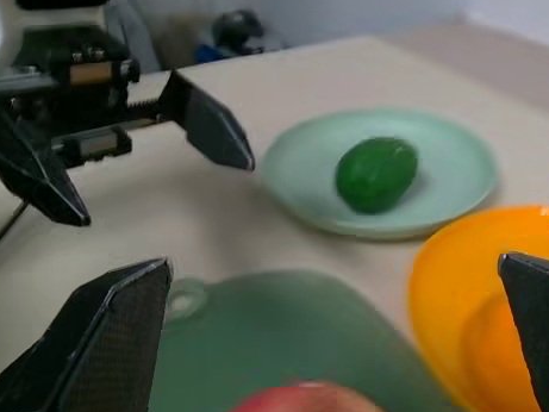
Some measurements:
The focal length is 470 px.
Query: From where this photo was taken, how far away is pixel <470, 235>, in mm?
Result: about 322 millimetres
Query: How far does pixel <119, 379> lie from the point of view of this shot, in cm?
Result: about 7.2 centimetres
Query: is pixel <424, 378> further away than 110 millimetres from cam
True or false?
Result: true
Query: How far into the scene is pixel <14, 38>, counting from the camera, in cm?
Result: about 21.4 centimetres
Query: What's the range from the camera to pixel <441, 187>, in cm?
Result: about 38.0 centimetres
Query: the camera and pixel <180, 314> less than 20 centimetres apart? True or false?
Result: false
